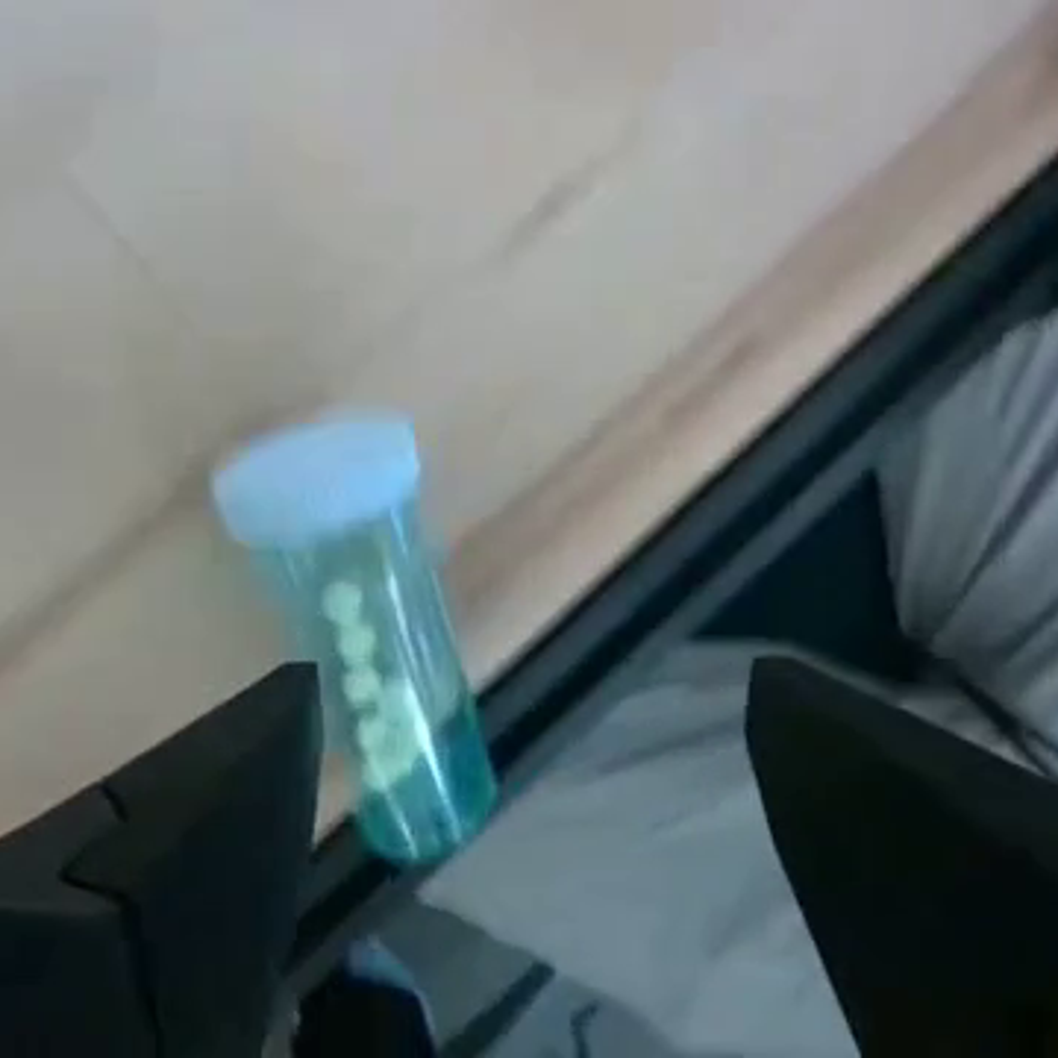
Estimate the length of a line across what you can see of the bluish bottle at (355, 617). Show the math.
Actual size: about 7.2 cm
Edge pixels: (302, 423), (422, 862)
Apparent size = sqrt((422 - 302)^2 + (862 - 423)^2) = 455 px
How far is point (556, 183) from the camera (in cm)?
13.7
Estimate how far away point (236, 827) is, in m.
0.076
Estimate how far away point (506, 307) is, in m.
0.140
